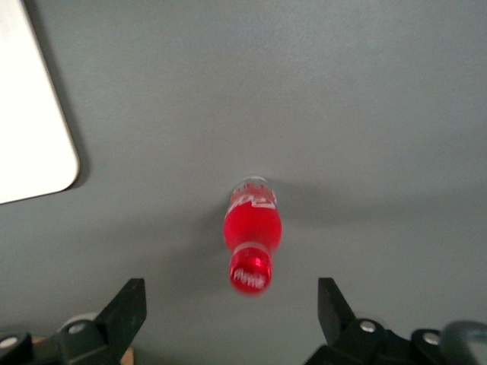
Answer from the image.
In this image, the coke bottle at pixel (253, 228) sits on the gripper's right.
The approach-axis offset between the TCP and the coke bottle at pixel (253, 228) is 60 millimeters.
